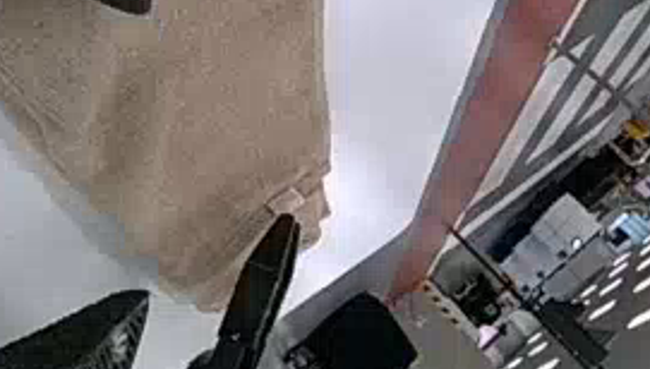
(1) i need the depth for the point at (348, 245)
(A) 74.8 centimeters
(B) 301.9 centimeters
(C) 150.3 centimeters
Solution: (A) 74.8 centimeters
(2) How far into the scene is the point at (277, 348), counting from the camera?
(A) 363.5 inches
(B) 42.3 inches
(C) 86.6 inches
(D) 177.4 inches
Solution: (D) 177.4 inches
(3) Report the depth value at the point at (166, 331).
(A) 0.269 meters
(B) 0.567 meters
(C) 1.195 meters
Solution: (B) 0.567 meters
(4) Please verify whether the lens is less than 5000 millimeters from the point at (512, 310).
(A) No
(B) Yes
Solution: (A) No
